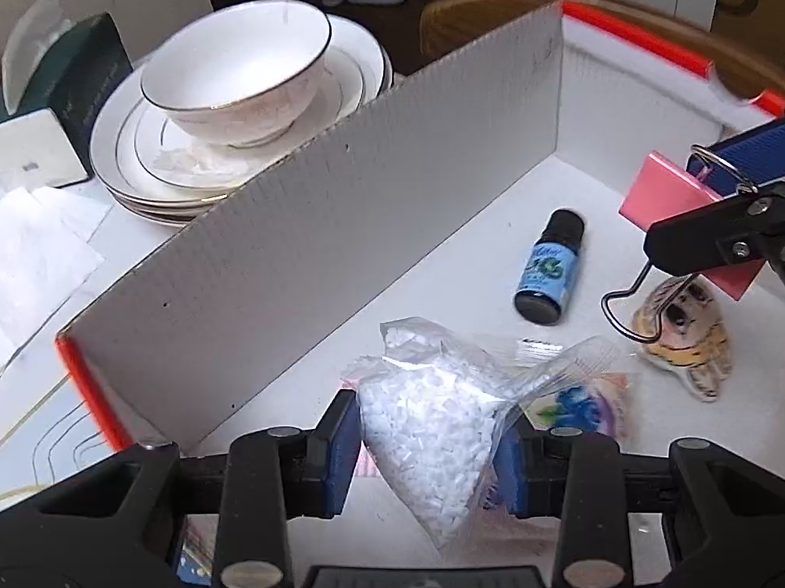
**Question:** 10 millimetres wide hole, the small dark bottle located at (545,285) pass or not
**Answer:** no

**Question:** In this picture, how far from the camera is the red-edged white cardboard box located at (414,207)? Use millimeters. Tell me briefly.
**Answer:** Looks like 285 millimetres.

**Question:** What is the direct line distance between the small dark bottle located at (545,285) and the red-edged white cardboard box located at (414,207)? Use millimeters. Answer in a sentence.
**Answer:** That's roughly 73 millimetres.

